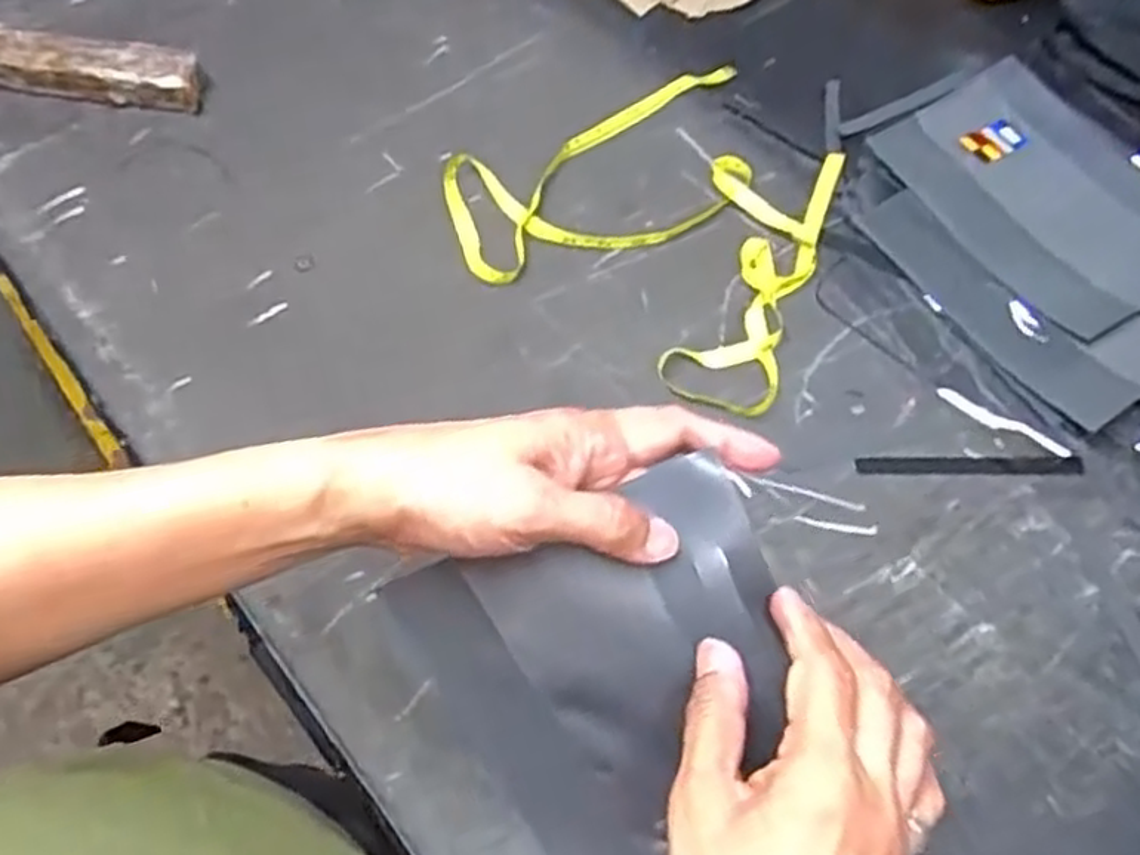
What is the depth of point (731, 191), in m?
0.685
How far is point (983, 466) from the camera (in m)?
0.586
